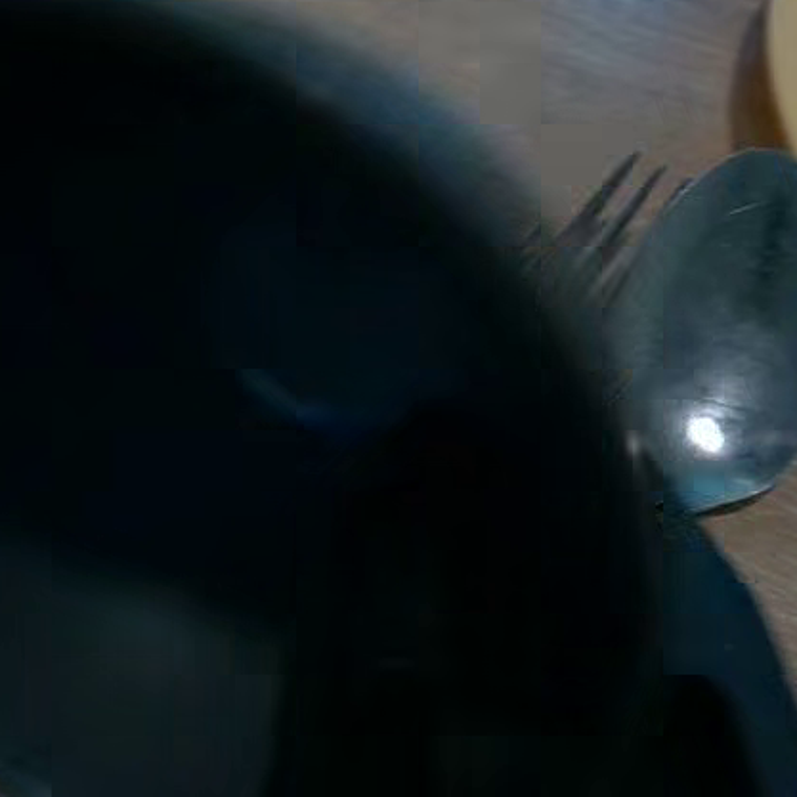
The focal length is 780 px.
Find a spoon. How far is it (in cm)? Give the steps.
Location: (725, 329)
Opposite edges: (700, 174), (768, 490)
Span in pixels = √((768 - 700)² + (490 - 174)²) = 323 px
Real span ≈ 4.7 cm
Depth = focal length × real span / span in pixels = 780 × 4.7 / 323 = 11.3 cm
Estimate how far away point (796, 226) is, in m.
0.12
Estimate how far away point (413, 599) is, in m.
0.07
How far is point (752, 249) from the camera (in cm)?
11.6
